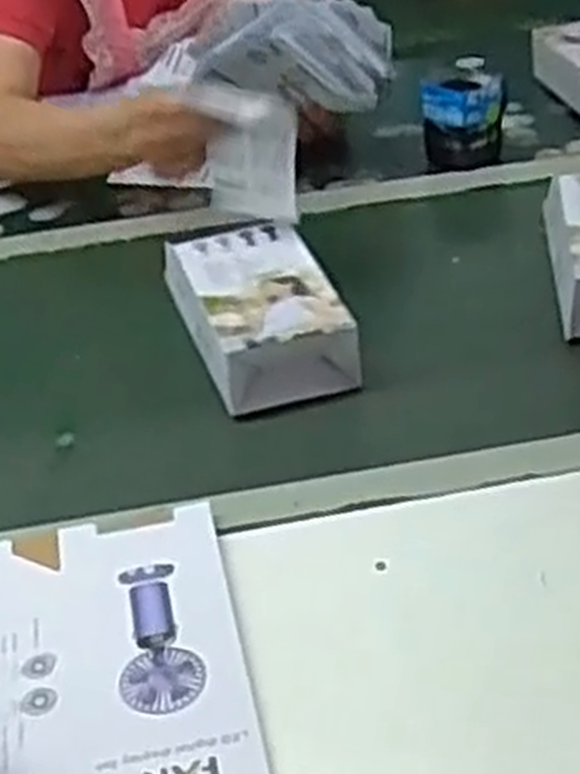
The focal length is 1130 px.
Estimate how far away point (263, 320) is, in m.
0.829
